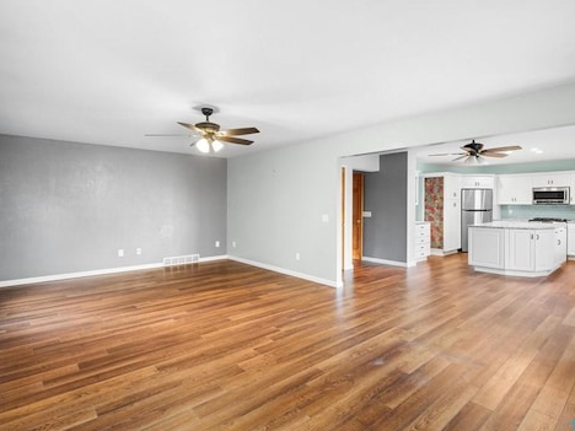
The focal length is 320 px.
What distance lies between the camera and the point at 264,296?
4.82 meters

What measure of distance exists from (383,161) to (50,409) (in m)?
6.79

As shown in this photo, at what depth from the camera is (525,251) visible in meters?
5.66

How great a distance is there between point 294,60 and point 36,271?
19.7 ft

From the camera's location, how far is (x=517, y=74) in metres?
2.64

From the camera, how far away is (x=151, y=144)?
6355 millimetres

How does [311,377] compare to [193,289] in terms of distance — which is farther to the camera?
[193,289]

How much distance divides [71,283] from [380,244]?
6.11 metres

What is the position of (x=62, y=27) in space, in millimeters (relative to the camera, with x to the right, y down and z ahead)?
(-1488, -1255, 2197)

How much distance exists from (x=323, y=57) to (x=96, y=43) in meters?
1.68

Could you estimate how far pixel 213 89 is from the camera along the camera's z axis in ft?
10.7

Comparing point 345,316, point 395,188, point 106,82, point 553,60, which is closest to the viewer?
point 553,60

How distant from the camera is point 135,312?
4.24m

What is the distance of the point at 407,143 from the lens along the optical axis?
13.5 feet

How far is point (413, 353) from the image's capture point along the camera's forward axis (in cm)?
288

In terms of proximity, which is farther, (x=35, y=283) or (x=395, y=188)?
(x=395, y=188)

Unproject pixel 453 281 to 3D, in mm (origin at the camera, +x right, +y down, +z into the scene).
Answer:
(2946, 1162, 5443)

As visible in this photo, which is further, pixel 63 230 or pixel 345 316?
pixel 63 230

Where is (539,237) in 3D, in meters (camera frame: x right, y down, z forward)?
(4.73, 0.41, 5.63)

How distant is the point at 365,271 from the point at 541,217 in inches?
224

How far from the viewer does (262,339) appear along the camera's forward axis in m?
3.29

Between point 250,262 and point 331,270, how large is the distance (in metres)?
2.58

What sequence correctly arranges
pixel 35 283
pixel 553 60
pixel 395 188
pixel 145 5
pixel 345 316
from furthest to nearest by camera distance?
pixel 395 188 > pixel 35 283 > pixel 345 316 > pixel 553 60 > pixel 145 5
